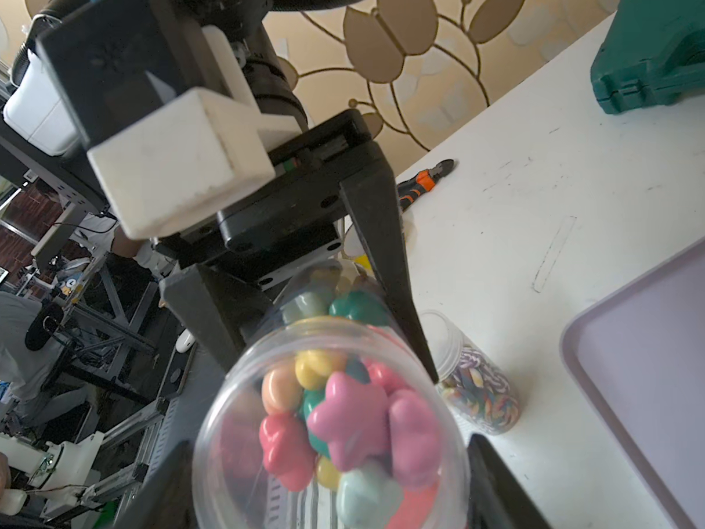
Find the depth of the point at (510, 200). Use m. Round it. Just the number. 0.50
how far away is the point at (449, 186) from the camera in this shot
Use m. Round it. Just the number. 0.60
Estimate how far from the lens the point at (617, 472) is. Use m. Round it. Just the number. 0.30
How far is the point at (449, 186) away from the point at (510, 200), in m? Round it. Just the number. 0.12
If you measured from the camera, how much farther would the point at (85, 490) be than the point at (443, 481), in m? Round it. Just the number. 0.79
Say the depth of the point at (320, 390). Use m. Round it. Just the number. 0.10
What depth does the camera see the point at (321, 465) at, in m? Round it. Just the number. 0.10
